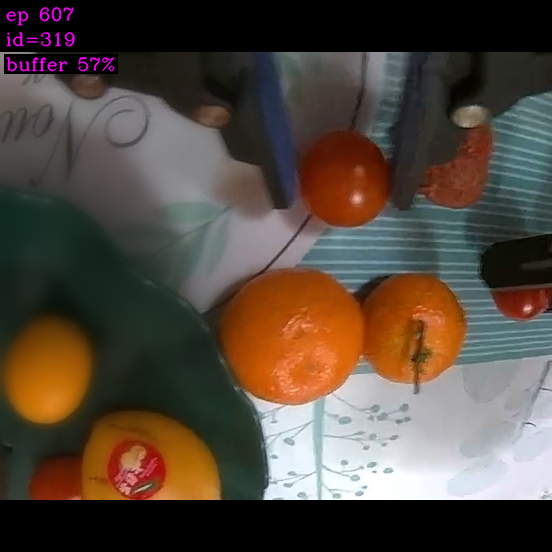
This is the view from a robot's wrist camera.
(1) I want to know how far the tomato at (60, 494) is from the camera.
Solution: 14.1 centimetres or so.
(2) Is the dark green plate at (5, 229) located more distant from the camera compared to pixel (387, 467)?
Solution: No.
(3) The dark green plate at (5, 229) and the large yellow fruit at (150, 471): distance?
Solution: Roughly 8.9 centimetres.
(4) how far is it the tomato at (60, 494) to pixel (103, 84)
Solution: I'd say 15.1 centimetres.
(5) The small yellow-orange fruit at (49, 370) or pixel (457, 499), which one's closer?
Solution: The small yellow-orange fruit at (49, 370), I think.
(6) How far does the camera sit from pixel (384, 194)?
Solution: Looks like 11.5 centimetres.
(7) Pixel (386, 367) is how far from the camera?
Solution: Looks like 13.8 centimetres.
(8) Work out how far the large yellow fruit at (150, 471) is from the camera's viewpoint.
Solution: 12.3 centimetres or so.
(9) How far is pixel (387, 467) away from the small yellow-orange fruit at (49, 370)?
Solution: About 16.9 centimetres.
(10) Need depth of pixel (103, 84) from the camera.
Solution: The camera is 7.5 centimetres from pixel (103, 84).
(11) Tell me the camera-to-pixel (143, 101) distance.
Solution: 12.2 centimetres, roughly.
